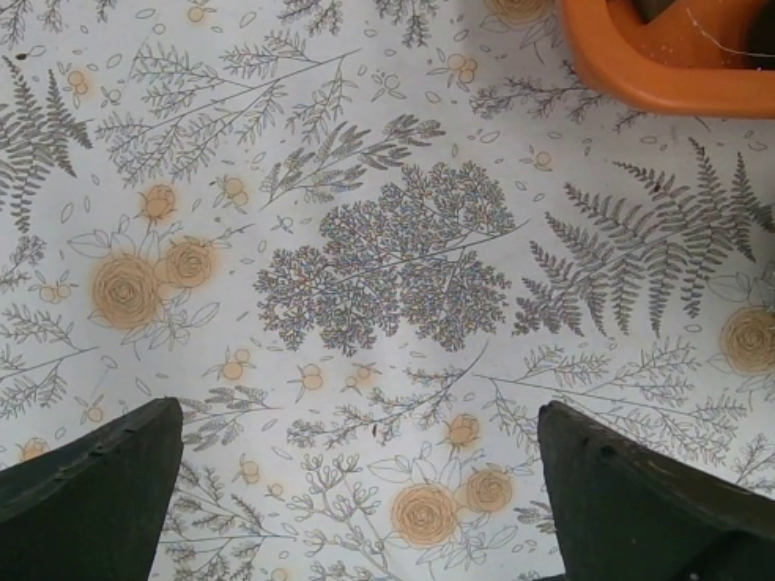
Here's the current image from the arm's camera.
Camera view: the orange tray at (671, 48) left or right of the gripper?
Right.

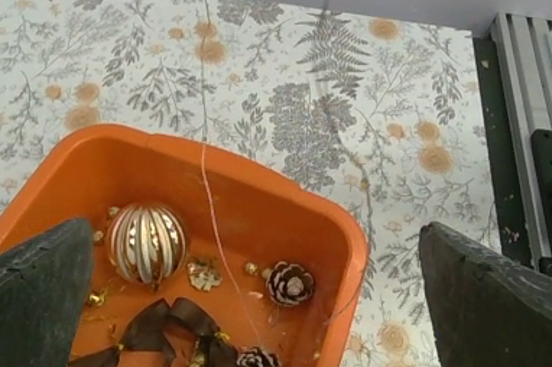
Camera view: the orange tray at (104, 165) left or right of the gripper?
Left.

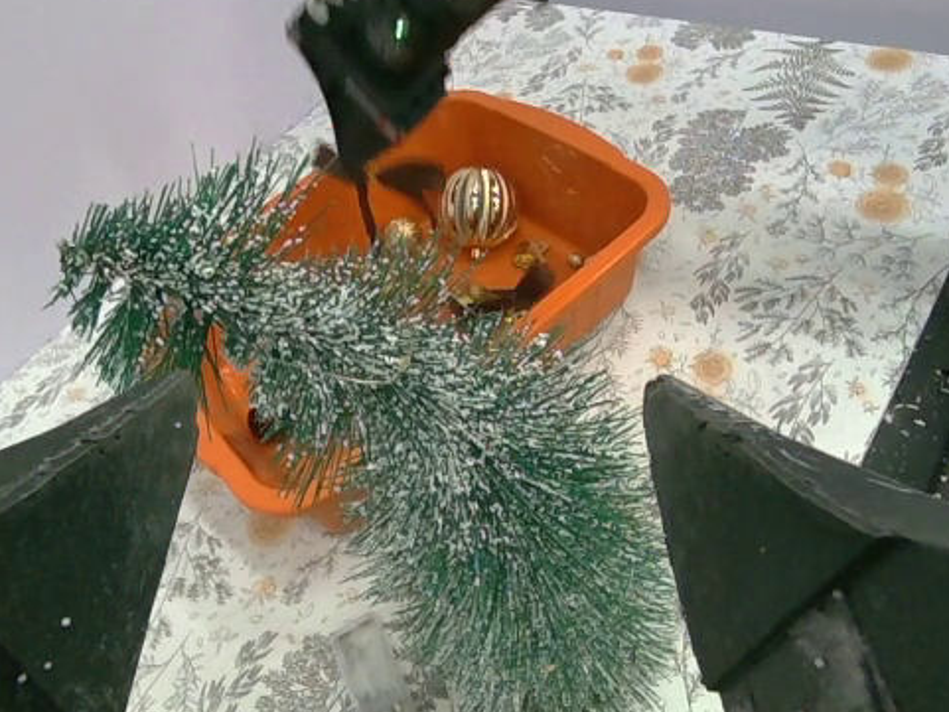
Camera view: the tree left or right of the gripper?
Right.

